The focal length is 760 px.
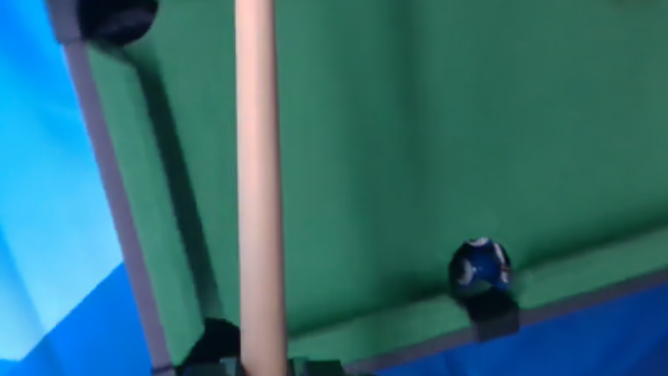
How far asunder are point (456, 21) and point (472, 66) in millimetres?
24

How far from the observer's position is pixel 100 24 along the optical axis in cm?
33.9

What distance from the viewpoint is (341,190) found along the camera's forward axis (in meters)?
0.38

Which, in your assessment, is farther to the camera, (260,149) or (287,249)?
(287,249)

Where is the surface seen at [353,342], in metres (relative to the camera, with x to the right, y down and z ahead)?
(0.010, 0.077, 0.387)

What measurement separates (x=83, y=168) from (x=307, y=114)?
5.04 inches

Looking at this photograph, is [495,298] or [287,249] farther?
[495,298]

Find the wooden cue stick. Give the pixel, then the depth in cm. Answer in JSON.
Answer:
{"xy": [255, 119], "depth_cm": 17.4}

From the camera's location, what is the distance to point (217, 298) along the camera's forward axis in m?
0.38

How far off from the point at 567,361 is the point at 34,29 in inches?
14.71

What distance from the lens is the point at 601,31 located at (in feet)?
1.30

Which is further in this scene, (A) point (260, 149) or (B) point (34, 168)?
(B) point (34, 168)

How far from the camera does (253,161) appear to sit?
173 millimetres

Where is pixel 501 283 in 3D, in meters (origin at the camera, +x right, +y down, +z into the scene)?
(0.090, 0.052, 0.425)

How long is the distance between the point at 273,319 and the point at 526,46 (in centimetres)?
26.6

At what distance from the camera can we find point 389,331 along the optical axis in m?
0.39

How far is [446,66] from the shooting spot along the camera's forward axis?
382mm

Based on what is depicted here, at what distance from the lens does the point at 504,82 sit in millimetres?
390
